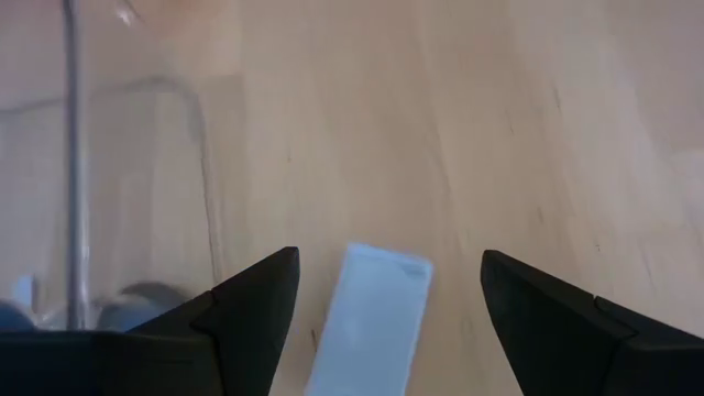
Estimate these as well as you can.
**Measure how far the small white block sits above or below the gripper's centerline in the wrist view. (in m)**
0.029 down

